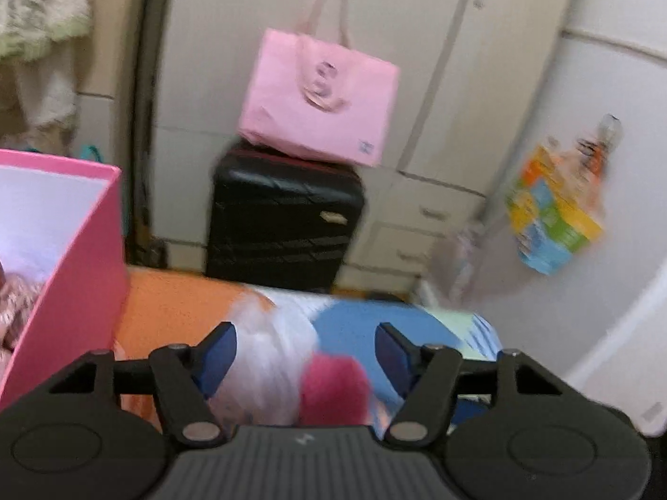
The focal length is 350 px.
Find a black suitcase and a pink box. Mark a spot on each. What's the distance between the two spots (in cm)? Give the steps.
Black suitcase: at (284, 218), depth ≈ 76.4 cm
Pink box: at (47, 211), depth ≈ 19.1 cm
Difference in the image plane ≈ 13.7 cm
Depth difference = 76.4 - 19.1 = 57.3 cm
Straight-line distance = √(difference in the image plane² + depth difference²) = √(13.7² + 57.3²) = 58.9 cm
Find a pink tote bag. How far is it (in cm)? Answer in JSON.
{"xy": [318, 101], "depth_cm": 71.1}
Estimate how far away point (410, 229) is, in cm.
111.0
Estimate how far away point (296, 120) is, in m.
0.717
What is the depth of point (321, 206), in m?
0.752
